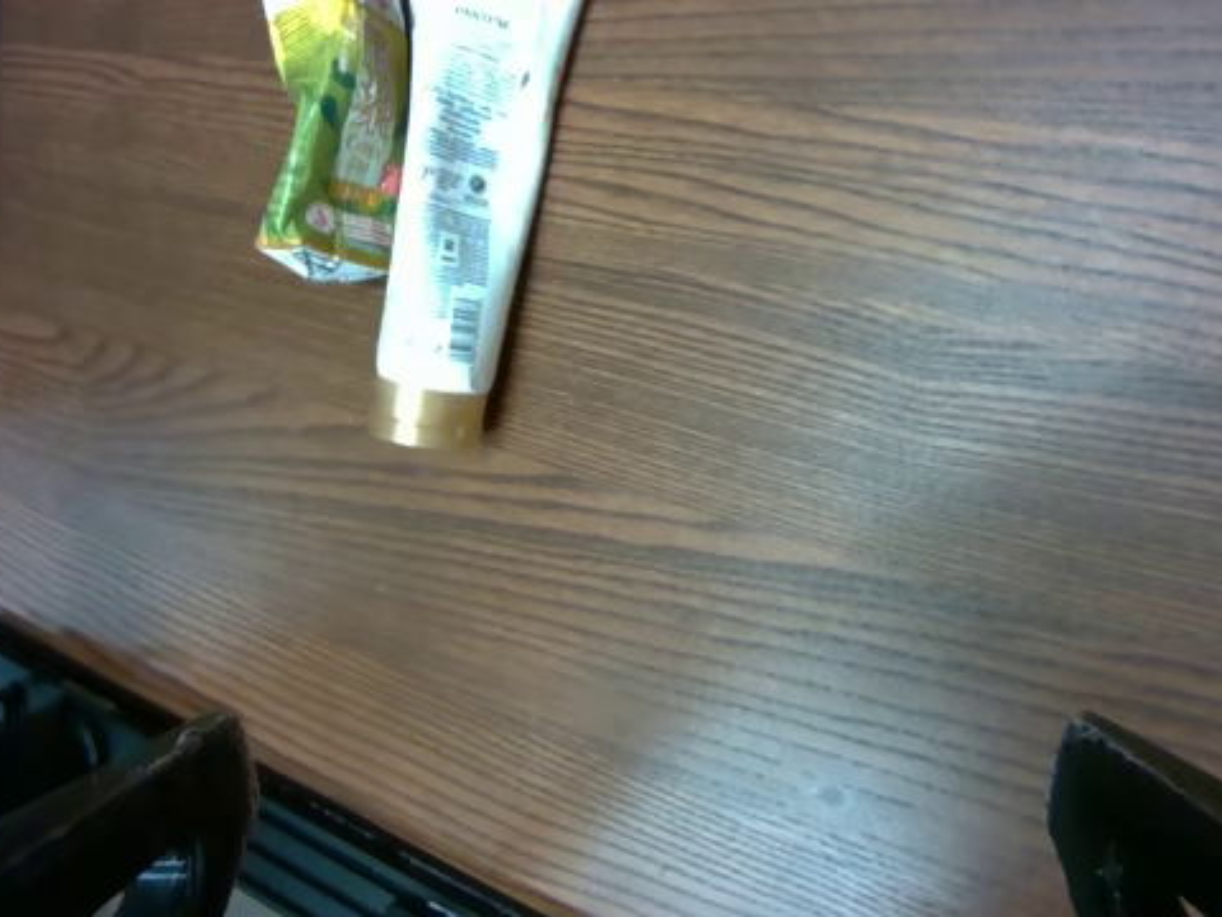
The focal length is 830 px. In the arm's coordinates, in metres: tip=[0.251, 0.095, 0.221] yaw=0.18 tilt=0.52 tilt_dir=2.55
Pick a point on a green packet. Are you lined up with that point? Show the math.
Green packet: at (344, 141)
Where the gripper would land: (888, 507)
Gap right in the image ≈ -0.223 m
Gap up in the image ≈ 0.149 m
Image right, in the arm's axes = (cos(yaw), sin(yaw)) = (cos(0.18), sin(0.18)) = (0.984, 0.179)
Image up, in the arm's axes = (-sin(yaw), cos(yaw)) = (-0.179, 0.984)
Move = gap right × image right + gap up × image up = -0.223 × (0.984, 0.179) + 0.149 × (-0.179, 0.984) = (-0.246, 0.107) m
New position = tip + move = (0.251, 0.095) + (-0.246, 0.107) = (0.005, 0.202) m
Distance to move = √((-0.246)² + 0.107²) = 0.268 m
Lined up (within 0.02 m)? 0.268 ≥ 0.02, so no
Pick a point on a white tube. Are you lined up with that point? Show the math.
White tube: at (487, 42)
Where the gripper would land: (888, 507)
Gap right in the image ≈ -0.152 m
Gap up in the image ≈ 0.180 m
Image right, in the arm's axes = (cos(yaw), sin(yaw)) = (cos(0.18), sin(0.18)) = (0.984, 0.179)
Image up, in the arm's axes = (-sin(yaw), cos(yaw)) = (-0.179, 0.984)
Move = gap right × image right + gap up × image up = -0.152 × (0.984, 0.179) + 0.180 × (-0.179, 0.984) = (-0.182, 0.150) m
New position = tip + move = (0.251, 0.095) + (-0.182, 0.150) = (0.069, 0.245) m
Distance to move = √((-0.182)² + 0.150²) = 0.236 m
Lined up (within 0.02 m)? 0.236 ≥ 0.02, so no
